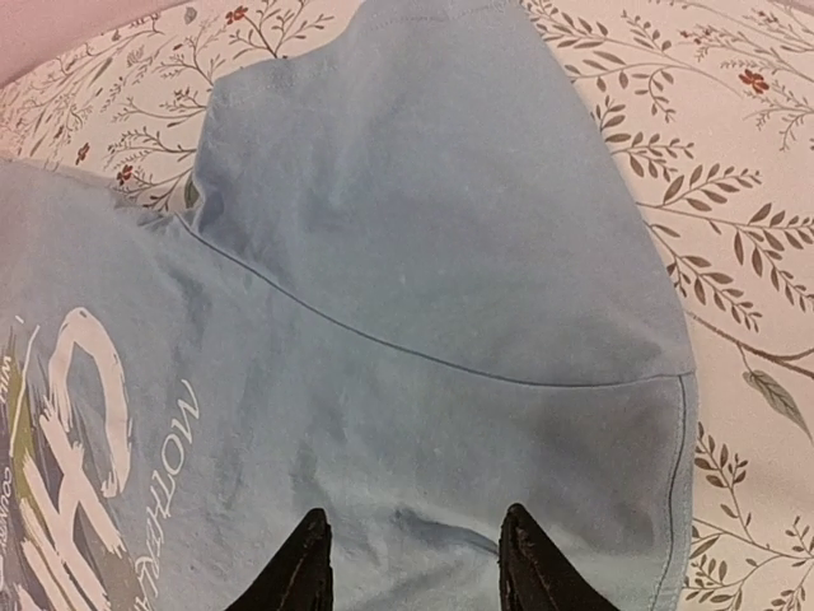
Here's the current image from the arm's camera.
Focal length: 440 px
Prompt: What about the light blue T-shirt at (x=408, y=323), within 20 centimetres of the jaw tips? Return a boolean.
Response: True

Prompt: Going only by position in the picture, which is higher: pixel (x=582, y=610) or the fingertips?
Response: The fingertips

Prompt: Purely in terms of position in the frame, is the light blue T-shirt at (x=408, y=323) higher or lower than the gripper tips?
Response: Higher

